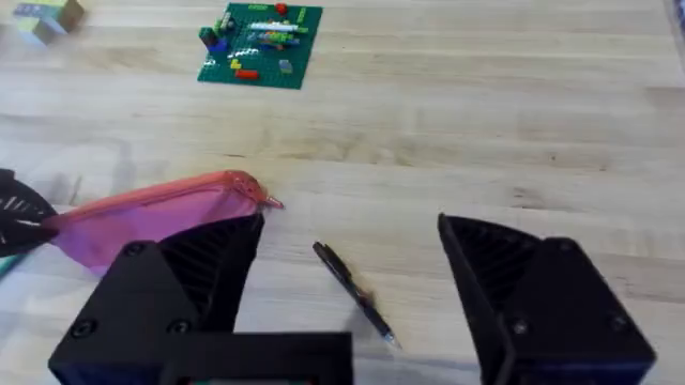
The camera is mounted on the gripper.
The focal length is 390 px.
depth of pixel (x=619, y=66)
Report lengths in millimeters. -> 516
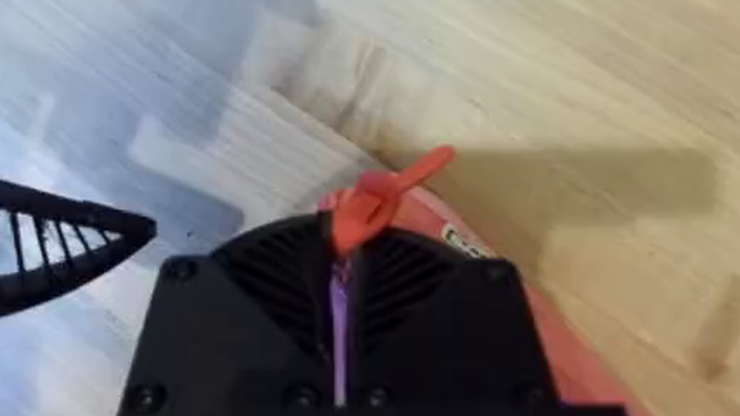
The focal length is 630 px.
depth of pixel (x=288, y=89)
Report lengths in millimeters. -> 300
